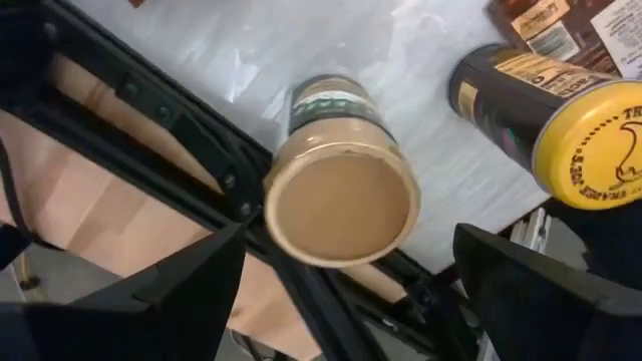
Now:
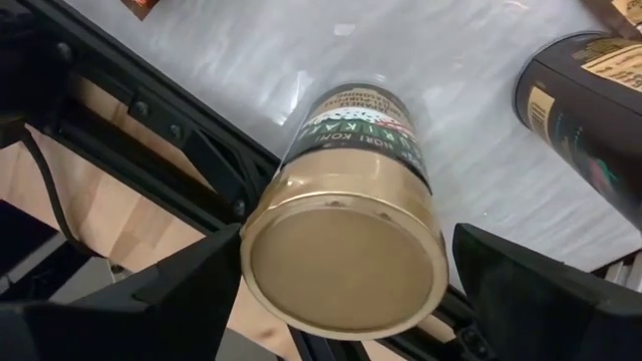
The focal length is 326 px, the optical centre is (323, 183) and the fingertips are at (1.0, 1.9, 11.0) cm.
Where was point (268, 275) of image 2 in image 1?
[289, 218]
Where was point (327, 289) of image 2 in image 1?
[332, 224]
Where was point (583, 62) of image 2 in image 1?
[495, 64]
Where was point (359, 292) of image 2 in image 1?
[355, 224]
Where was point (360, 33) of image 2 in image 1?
[335, 33]
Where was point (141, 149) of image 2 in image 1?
[117, 132]
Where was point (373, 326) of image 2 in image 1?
[362, 253]
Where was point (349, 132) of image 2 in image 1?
[341, 107]
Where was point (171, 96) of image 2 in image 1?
[159, 82]
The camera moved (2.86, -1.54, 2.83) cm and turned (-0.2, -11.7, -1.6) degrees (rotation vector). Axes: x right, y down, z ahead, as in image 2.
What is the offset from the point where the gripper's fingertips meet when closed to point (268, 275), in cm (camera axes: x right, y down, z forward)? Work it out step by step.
In image 1: (289, 218)
Lens distortion: small
Corrected for the turn = (289, 218) rotated by (0.2, 11.7, 1.6) degrees = (355, 217)
Shift in x = 355 - 268 = 87 px
Pixels from centre = 355 - 323 = 32 px
Depth = (focal length * move right - pixels from centre * move ahead) / shift = (326 * 2.86 - 32 * 2.83) / 87 = (932.36 - 90.56) / 87 = 841.8 / 87 = 9.7 cm
Right of the camera = (x - centre x) * depth / focal length = (268 - 323) * 9.7 / 326 = -1.6 cm
Down from the camera = (y - centre y) * depth / focal length = (275 - 183) * 9.7 / 326 = 2.7 cm
Offset = (right, down, depth) - fingertips = (-1.6, 2.7, 9.7) - (1.0, 1.9, 11.0) = (-2.6, 0.8, -1.3) cm
Between the fingers? maybe
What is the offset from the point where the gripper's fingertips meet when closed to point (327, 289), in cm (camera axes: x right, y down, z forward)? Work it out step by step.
In image 1: (332, 224)
Lens distortion: small
Corrected for the turn = (332, 224) rotated by (0.2, 11.7, 1.6) degrees = (399, 225)
Shift in x = 399 - 327 = 72 px
Pixels from centre = 399 - 323 = 76 px
Depth = (focal length * move right - pixels from centre * move ahead) / shift = (326 * 2.86 - 76 * 2.83) / 72 = (932.36 - 215.08) / 72 = 717.28 / 72 = 10.0 cm
Right of the camera = (x - centre x) * depth / focal length = (327 - 323) * 10.0 / 326 = 0.1 cm
Down from the camera = (y - centre y) * depth / focal length = (289 - 183) * 10.0 / 326 = 3.3 cm
Offset = (right, down, depth) - fingertips = (0.1, 3.3, 10.0) - (1.0, 1.9, 11.0) = (-0.9, 1.4, -1.0) cm
Between the fingers? yes
